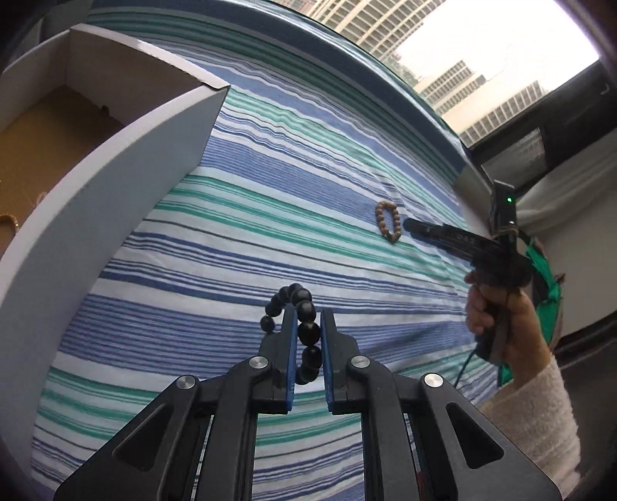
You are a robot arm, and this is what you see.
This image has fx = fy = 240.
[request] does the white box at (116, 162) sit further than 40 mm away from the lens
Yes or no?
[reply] Yes.
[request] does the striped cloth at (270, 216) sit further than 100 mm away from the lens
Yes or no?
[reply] Yes.
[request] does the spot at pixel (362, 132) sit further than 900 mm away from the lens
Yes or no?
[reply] No.
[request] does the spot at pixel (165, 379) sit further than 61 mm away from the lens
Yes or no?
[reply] Yes.
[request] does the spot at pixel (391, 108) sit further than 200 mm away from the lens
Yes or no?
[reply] Yes.
